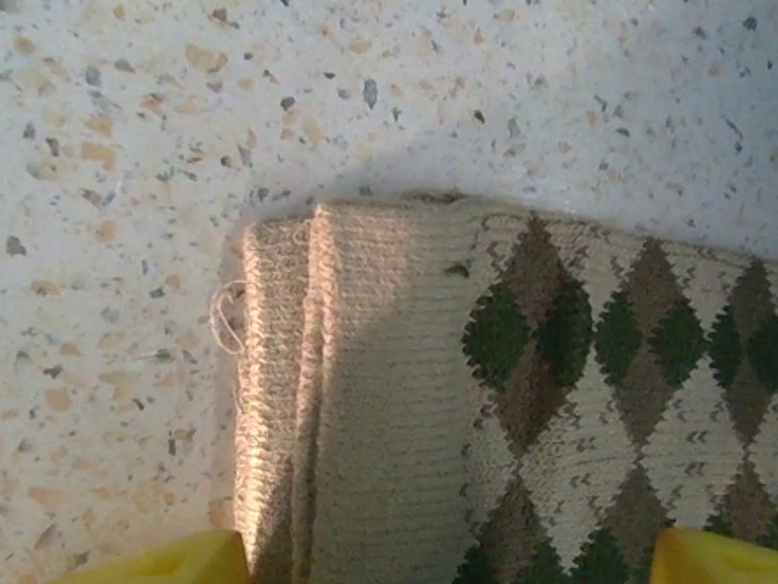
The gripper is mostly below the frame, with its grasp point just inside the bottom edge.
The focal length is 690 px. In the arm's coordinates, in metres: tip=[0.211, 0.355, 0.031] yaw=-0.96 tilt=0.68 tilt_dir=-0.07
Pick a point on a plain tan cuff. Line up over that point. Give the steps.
Plain tan cuff: pixel (379, 463)
Spot straight below the gripper: (431, 553)
Offset right in the image ~ -0.007 m
Offset up in the image ~ 0.014 m
Image right, in the arm's axes = (cos(yaw), sin(yaw)) = (cos(-0.96), sin(-0.96)) = (0.574, -0.819)
Image up, in the arm's axes = (-sin(yaw), cos(yaw)) = (0.819, 0.574)
Move = offset right * image right + offset up * image up = -0.007 * (0.574, -0.819) + 0.014 * (0.819, 0.574) = (0.007, 0.014) m
Target = tip + move = (0.211, 0.355) + (0.007, 0.014) = (0.218, 0.369) m
Length of the move = sqrt(0.007**2 + 0.014**2) = 0.016 m
Lined up to begin with (within 0.02 m)? 0.016 < 0.02, so yes
